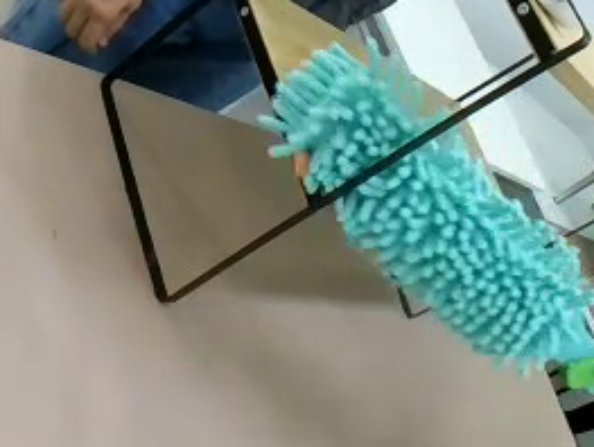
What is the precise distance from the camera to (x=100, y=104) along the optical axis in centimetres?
71.6

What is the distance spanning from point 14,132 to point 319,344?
1.217 ft

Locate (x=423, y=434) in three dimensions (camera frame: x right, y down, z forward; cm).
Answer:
(13.8, 23.4, 87.5)

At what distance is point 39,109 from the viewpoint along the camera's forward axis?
0.646 m

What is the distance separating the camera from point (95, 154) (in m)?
0.676

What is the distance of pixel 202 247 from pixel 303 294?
153 mm

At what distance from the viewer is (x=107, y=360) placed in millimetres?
568

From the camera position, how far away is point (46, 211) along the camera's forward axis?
595mm

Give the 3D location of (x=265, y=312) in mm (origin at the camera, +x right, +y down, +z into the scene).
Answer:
(-30, 83, 761)

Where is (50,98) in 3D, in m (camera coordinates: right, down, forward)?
(-0.209, -0.107, 0.666)

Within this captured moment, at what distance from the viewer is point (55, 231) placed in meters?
0.592

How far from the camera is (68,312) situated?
0.561 m

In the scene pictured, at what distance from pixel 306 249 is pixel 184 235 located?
0.736 ft

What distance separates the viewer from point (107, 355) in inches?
22.43

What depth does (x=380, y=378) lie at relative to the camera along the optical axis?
0.871 meters
